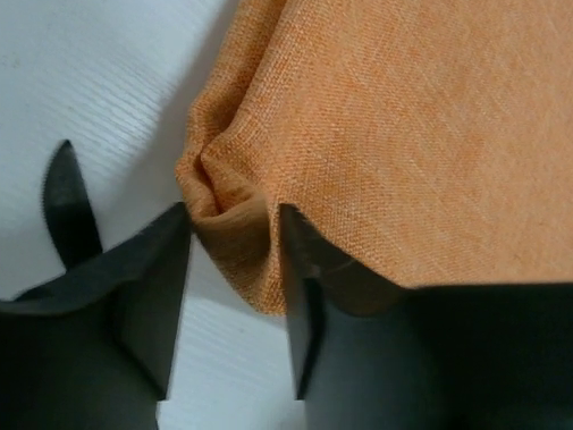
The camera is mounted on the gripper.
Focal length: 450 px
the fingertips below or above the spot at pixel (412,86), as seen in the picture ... below
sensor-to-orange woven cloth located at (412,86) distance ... 23.5 cm
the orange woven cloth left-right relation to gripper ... right
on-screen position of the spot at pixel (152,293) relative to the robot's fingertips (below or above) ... below
